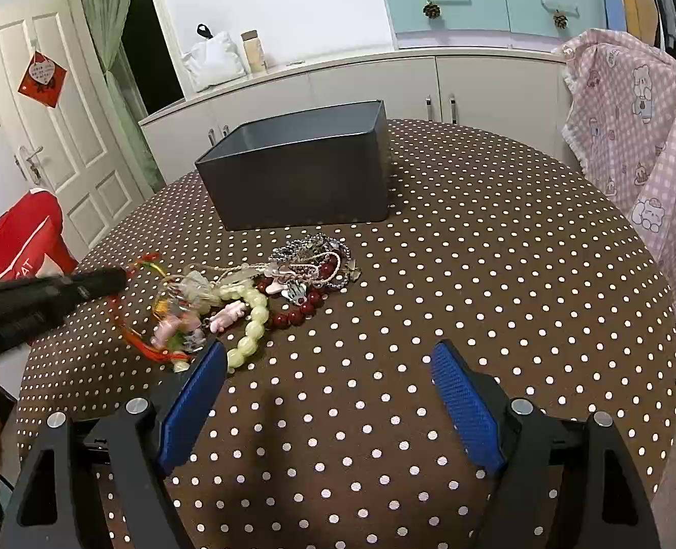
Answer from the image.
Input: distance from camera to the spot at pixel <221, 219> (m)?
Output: about 0.252 m
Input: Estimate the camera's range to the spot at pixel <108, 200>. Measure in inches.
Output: about 63.7 in
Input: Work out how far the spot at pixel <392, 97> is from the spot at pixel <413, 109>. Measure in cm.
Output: about 7.0 cm
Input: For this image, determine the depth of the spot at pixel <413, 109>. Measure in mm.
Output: about 798 mm
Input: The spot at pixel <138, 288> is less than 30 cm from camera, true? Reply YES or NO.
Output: YES
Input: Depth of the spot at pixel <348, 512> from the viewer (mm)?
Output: about 94 mm
